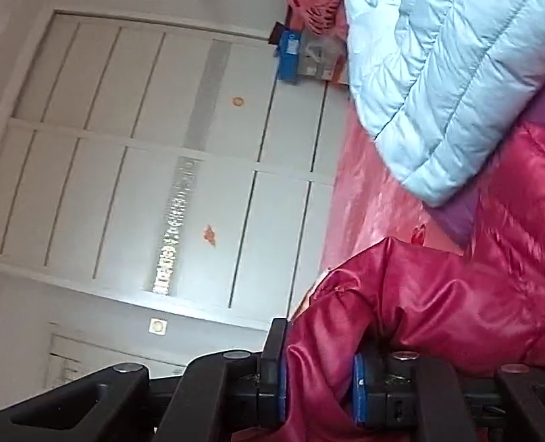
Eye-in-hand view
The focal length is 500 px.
Tell me how far into the scene the spot at (159,19) sits, measured from the camera.

283 cm

Need depth of the spot at (274,191) from the camera.

276 cm

Length of the straight line joining the spot at (69,296) and the spot at (159,19)?

174 cm

What's the spatial distance between the spot at (92,75) and the spot at (198,279)?

142 cm

Does the spot at (131,131) or the spot at (541,257) sit farther from the camera?

the spot at (131,131)

The spot at (198,279): more than 200 cm from the lens or not?

yes

I need to know: is the spot at (92,75) over 100 cm from the camera?

yes

What distance separates the spot at (69,296) from the camera?

285 cm

